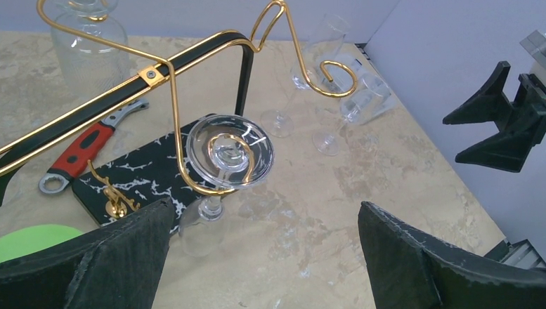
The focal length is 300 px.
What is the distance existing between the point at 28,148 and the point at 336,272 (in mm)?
439

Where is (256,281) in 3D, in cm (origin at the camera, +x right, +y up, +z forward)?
(-2.4, -18.5, 43.7)

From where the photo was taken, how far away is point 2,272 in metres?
0.066

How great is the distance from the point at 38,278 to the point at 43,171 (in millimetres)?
439

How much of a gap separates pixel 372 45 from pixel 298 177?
0.671 m

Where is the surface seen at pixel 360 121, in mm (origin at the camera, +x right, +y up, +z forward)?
(218, 83, 743)

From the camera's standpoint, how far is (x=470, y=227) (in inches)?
26.87

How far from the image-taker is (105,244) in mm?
90

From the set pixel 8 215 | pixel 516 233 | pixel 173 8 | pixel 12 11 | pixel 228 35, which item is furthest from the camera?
pixel 516 233

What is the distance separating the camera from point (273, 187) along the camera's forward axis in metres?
0.544

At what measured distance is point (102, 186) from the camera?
41.5 centimetres

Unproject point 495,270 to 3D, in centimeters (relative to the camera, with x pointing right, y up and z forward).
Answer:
(5.2, -2.7, 6.7)

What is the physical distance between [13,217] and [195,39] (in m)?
0.492

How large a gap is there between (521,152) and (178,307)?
493mm

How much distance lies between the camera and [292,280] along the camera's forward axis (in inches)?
18.01

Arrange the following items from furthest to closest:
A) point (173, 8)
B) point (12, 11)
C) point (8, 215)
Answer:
1. point (173, 8)
2. point (12, 11)
3. point (8, 215)

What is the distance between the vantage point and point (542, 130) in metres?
0.361

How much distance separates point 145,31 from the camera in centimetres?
64.8

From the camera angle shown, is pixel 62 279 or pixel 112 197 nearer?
pixel 62 279

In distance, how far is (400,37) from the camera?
0.925 m

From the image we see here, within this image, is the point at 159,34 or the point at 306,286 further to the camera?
the point at 159,34

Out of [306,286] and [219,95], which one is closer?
[306,286]

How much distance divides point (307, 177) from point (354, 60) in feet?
1.426
